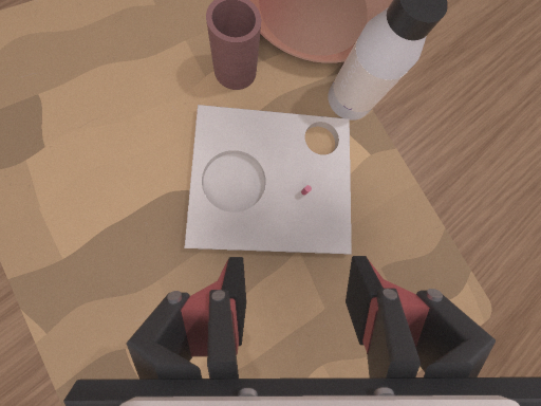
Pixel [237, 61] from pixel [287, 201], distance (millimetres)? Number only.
116
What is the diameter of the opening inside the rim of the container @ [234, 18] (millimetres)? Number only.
31
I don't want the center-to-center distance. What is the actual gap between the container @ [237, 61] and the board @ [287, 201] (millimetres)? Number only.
23
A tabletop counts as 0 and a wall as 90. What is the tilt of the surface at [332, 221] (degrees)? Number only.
0
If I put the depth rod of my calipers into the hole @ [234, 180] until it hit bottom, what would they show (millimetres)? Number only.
8
